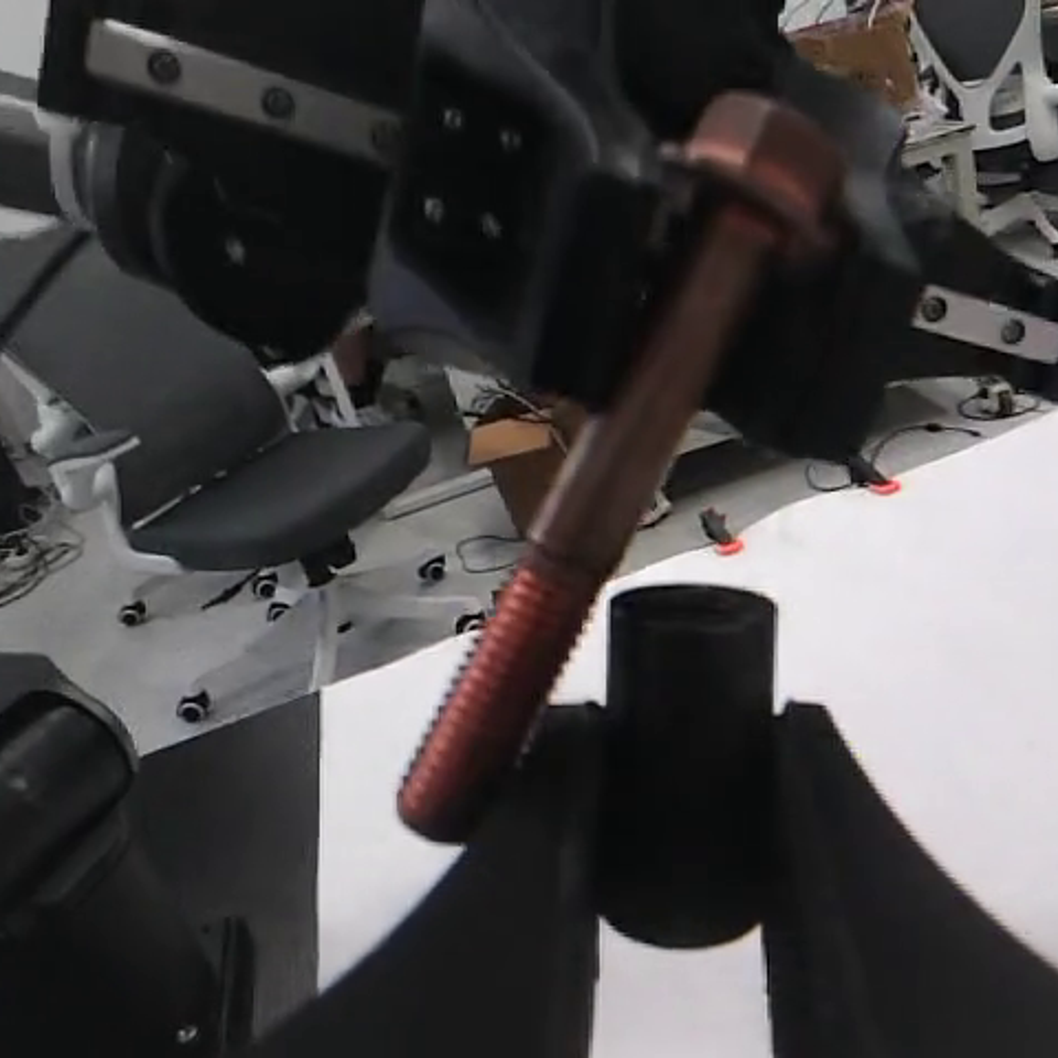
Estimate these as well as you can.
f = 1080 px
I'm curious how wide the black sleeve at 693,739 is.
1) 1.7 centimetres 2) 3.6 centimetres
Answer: 1)
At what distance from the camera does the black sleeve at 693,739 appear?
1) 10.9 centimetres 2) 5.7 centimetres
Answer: 1)
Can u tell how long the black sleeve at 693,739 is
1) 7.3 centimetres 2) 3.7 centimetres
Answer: 2)
